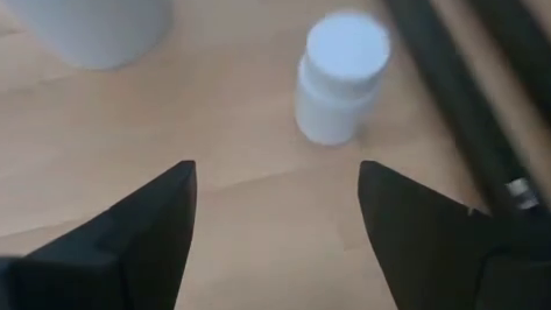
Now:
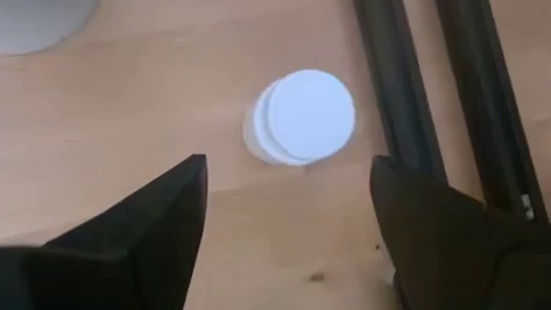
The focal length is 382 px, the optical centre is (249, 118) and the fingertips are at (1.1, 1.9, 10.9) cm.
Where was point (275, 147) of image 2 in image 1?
[317, 81]
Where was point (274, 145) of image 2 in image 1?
[316, 78]
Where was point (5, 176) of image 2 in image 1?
[85, 163]
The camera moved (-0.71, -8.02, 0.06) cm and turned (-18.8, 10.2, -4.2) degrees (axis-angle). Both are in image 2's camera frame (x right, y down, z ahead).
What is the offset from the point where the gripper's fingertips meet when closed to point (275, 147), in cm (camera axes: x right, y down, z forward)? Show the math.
In image 1: (317, 81)
Lens distortion: small
With the camera's turn undone = (317, 81) rotated by (18.8, -10.2, 4.2) degrees = (258, -50)
Parallax in y = -50 - 147 = -197 px
Pixels from centre = -50 - 118 = -168 px
Depth = (focal length × move down - pixels from centre × move ahead) / parallax = (382 × (-8.02) - (-168) × 0.06) / (-197) = (-3063.64 - (-10.08)) / (-197) = -3053.56 / (-197) = 15.5 cm
Right of the camera = (x - centre x) × depth / focal length = (275 - 249) × 15.5 / 382 = 1.1 cm
Down from the camera = (y - centre y) × depth / focal length = (147 - 118) × 15.5 / 382 = 1.2 cm
Offset = (right, down, depth) - fingertips = (1.1, 1.2, 15.5) - (1.1, 1.9, 10.9) = (0.0, -0.7, 4.6) cm
Would the fingertips close on that exact spot? no
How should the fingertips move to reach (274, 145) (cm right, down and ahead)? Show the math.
In image 1: (316, 78)
Lens distortion: small
With the camera's turn undone = (316, 78) rotated by (18.8, -10.2, 4.2) degrees = (258, -54)
Parallax in y = -54 - 145 = -199 px
Pixels from centre = -54 - 118 = -172 px
Depth = (focal length × move down - pixels from centre × move ahead) / parallax = (382 × (-8.02) - (-172) × 0.06) / (-199) = (-3063.64 - (-10.32)) / (-199) = -3053.32 / (-199) = 15.3 cm
Right of the camera = (x - centre x) × depth / focal length = (274 - 249) × 15.3 / 382 = 1.0 cm
Down from the camera = (y - centre y) × depth / focal length = (145 - 118) × 15.3 / 382 = 1.1 cm
Offset = (right, down, depth) - fingertips = (1.0, 1.1, 15.3) - (1.1, 1.9, 10.9) = (-0.1, -0.8, 4.4) cm
Would the fingertips close on that exact spot? no
